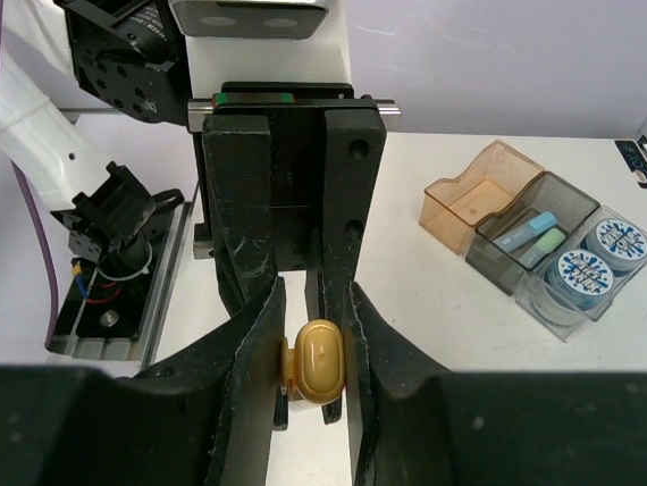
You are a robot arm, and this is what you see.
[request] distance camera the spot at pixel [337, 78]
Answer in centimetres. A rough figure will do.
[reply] approximately 16 cm
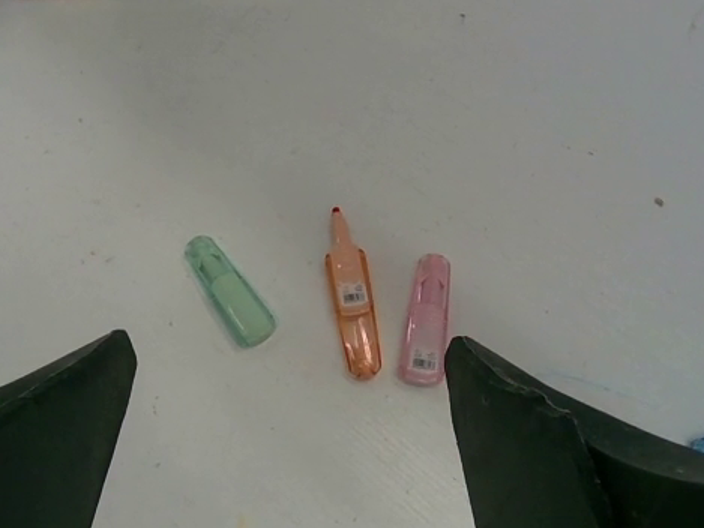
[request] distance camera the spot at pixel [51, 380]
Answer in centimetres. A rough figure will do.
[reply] approximately 10 cm
